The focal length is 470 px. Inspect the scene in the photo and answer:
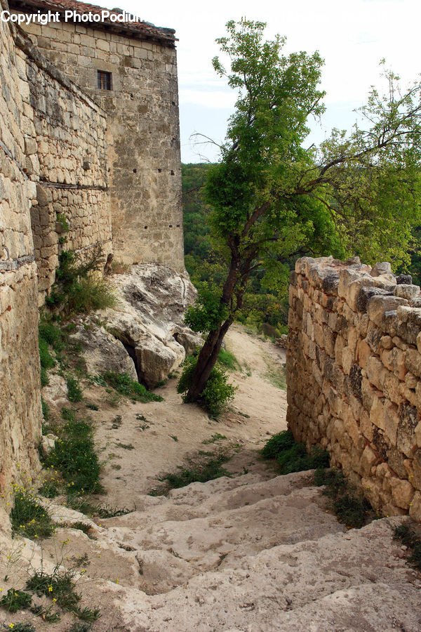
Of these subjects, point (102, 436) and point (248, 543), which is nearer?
point (248, 543)

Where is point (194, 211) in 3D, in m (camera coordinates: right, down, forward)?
(-1.05, -6.90, 30.98)

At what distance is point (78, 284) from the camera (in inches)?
371

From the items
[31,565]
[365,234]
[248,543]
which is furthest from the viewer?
[365,234]

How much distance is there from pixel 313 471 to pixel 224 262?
7470 mm

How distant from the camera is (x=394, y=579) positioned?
2.61m

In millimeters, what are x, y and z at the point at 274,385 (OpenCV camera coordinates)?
(2198, 2417, 16203)

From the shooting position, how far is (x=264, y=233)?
32.2 feet

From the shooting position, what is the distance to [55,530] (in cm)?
348

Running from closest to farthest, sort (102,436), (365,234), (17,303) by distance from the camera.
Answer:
1. (17,303)
2. (102,436)
3. (365,234)

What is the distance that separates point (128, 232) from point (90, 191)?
288 centimetres

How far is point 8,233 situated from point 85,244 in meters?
6.79

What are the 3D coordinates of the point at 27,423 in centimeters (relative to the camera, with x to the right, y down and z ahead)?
(-185, 109, 473)

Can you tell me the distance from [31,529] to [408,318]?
307 centimetres

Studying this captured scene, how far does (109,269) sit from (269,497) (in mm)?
9605

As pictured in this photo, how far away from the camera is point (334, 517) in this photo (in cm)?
371

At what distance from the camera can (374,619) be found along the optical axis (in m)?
2.28

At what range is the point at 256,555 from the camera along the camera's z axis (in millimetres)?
3104

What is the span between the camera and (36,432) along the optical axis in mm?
5191

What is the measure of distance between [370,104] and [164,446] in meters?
7.27

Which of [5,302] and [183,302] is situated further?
[183,302]

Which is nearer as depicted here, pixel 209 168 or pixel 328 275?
pixel 328 275

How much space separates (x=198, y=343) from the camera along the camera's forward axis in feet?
44.1
